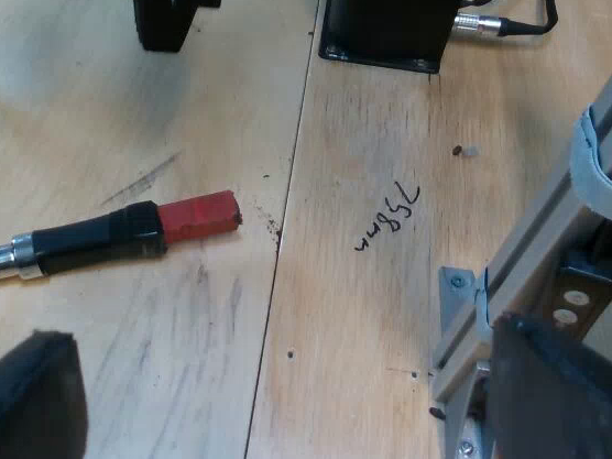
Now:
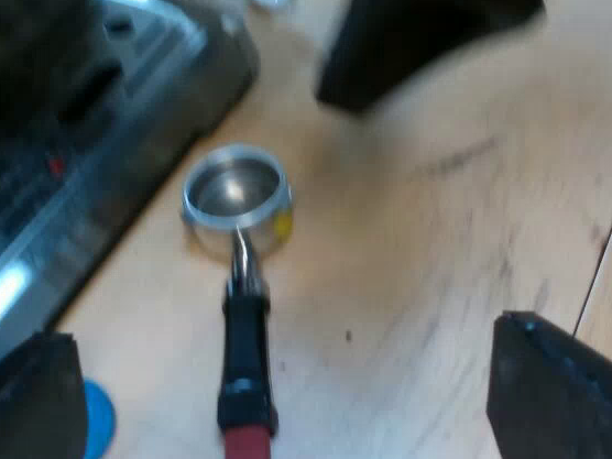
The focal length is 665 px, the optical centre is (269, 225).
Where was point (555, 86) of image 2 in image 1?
[218, 99]
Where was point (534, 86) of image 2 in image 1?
[201, 102]
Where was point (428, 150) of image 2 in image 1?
[115, 177]
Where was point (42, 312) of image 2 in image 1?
out of view
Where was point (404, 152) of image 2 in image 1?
[92, 183]
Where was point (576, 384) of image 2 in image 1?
on the gripper
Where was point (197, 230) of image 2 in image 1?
out of view
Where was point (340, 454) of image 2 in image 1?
out of view
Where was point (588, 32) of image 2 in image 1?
[238, 46]
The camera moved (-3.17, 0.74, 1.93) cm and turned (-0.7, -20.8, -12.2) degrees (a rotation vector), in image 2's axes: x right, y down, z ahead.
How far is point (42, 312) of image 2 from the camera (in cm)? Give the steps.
Same point in image 1: out of view, so can't triangulate
Estimated depth ≈ 34.8 cm
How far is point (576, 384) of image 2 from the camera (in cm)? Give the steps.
Same point in image 1: it moves with the camera, so can't triangulate
Estimated depth ≈ 9.0 cm
